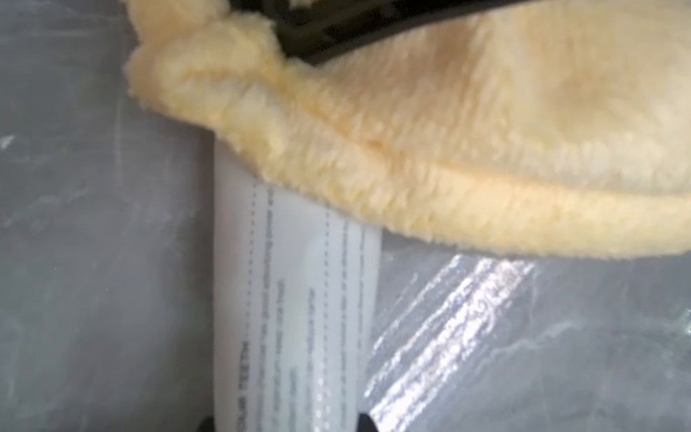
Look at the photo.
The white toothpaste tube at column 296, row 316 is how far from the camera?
8.6 cm
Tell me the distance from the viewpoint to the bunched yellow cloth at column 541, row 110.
8.8 cm
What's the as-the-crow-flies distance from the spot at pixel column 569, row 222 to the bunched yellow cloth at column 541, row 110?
2.5 cm
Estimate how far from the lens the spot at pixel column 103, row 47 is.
10.0 cm
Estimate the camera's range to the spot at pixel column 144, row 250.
10.0 cm
